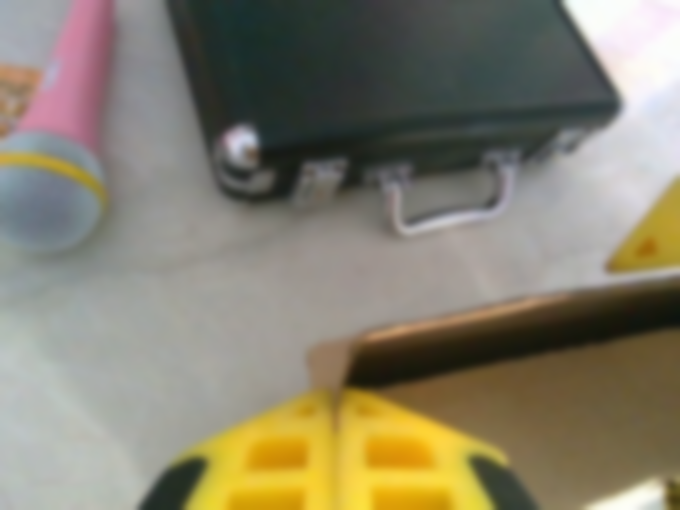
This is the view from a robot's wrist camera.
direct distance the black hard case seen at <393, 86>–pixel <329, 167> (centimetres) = 6.3
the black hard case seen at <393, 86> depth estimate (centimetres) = 23.9
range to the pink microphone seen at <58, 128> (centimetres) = 19.7
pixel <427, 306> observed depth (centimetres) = 26.7
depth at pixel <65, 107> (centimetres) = 20.7
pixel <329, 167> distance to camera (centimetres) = 22.7
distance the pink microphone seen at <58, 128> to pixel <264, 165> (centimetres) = 9.9
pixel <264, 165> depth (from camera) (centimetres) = 20.8
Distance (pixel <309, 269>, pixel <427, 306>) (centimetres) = 8.0
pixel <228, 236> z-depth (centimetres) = 24.6
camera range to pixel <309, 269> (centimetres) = 25.3
